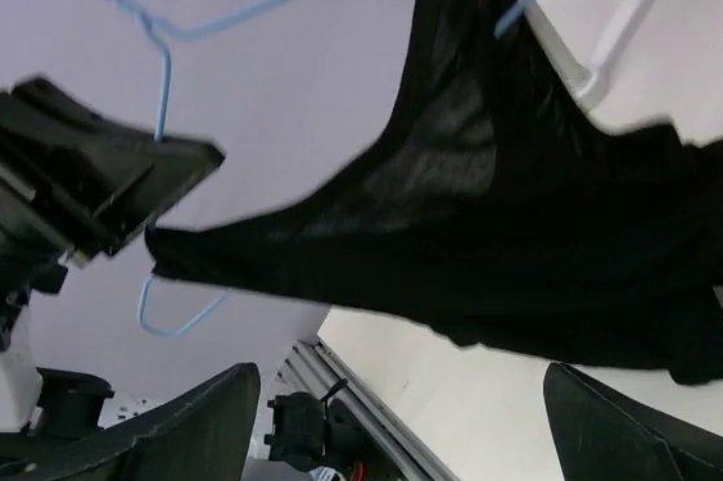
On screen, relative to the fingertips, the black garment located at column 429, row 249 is higher.
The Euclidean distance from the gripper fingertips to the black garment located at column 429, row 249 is 22.3 cm.
